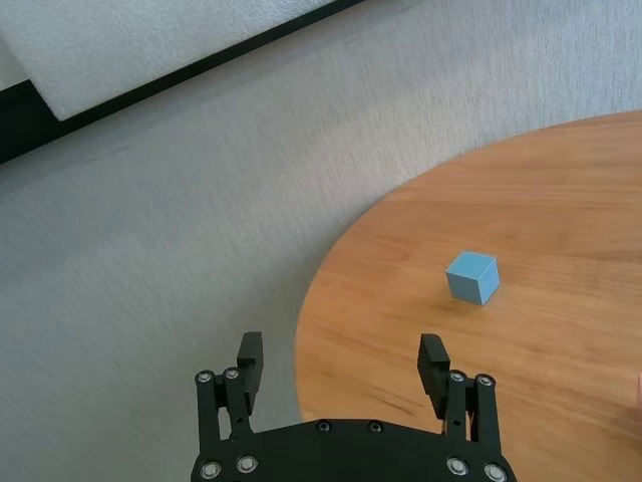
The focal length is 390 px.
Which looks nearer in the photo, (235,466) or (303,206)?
(235,466)

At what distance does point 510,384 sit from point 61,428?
0.563 meters

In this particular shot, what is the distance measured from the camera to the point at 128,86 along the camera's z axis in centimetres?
38.5

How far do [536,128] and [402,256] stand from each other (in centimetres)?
36.7

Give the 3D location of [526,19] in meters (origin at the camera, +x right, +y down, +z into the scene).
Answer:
(0.289, -0.310, 0.537)

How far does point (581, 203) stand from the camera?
39.2 centimetres

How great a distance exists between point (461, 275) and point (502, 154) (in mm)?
286

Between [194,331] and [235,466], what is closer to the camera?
[235,466]

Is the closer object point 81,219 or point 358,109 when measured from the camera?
point 81,219

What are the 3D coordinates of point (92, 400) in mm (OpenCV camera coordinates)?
(-303, 210, 529)

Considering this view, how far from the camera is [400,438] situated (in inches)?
4.13

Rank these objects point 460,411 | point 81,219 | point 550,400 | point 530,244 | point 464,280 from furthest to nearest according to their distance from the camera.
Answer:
point 81,219 → point 530,244 → point 464,280 → point 550,400 → point 460,411

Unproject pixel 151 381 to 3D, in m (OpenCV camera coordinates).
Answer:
(-0.231, 0.191, 0.550)

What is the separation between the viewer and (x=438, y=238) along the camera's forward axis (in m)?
0.433

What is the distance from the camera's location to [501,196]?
454mm

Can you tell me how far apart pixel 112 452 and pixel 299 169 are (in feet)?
1.598

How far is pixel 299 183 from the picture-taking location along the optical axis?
1.701ft

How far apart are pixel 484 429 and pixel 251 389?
8.1 cm

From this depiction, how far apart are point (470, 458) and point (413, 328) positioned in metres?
0.245

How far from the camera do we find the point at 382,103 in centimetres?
51.5

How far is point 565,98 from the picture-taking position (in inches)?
24.06

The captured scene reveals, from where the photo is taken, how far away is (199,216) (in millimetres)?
490

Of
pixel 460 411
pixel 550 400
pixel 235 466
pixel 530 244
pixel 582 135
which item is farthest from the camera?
pixel 582 135
